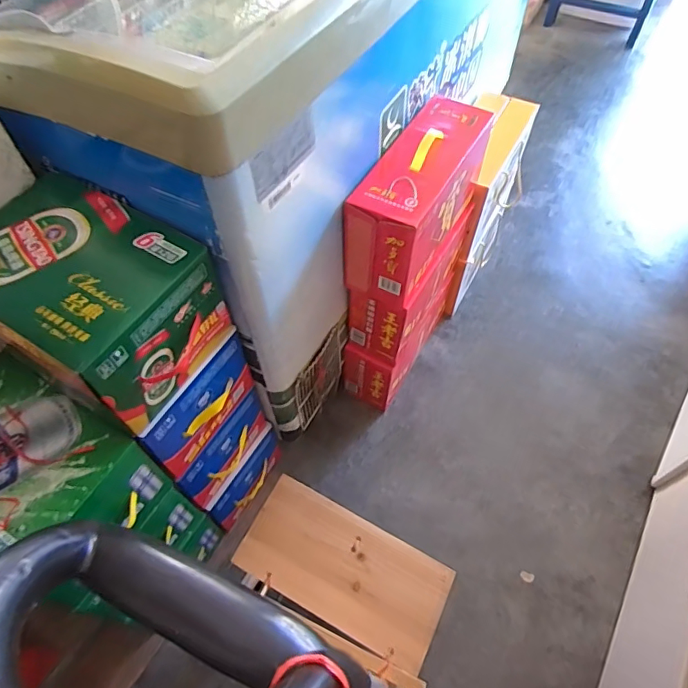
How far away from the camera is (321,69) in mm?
584

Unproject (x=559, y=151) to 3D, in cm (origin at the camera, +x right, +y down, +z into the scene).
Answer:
(77.3, -69.3, 180.3)

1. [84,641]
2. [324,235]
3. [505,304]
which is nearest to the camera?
[324,235]

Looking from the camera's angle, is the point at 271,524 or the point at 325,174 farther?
the point at 271,524

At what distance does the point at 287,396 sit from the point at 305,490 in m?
0.177

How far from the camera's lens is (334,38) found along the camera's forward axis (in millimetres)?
577

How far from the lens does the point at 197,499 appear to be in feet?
2.941

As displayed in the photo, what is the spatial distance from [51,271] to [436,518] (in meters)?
0.904

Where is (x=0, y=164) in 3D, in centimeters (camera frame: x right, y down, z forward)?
(-44.2, -23.2, 62.6)

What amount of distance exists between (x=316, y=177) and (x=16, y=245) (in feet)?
1.269

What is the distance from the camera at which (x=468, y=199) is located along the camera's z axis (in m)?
1.025

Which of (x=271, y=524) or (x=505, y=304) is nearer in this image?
(x=271, y=524)

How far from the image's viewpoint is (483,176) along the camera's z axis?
3.821ft

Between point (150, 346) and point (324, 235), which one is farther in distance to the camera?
point (324, 235)

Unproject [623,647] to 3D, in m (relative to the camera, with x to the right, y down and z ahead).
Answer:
(0.501, 0.543, 0.929)

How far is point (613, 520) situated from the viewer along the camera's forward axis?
1.082 metres

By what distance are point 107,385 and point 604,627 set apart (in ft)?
3.278

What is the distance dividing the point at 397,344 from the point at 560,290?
0.679 m

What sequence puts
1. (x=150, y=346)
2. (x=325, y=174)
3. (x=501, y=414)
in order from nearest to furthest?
(x=150, y=346), (x=325, y=174), (x=501, y=414)

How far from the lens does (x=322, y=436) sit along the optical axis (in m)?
1.222

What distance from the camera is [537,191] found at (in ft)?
5.579

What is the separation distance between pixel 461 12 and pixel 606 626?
1181 mm

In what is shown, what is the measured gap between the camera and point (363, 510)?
3.745 ft
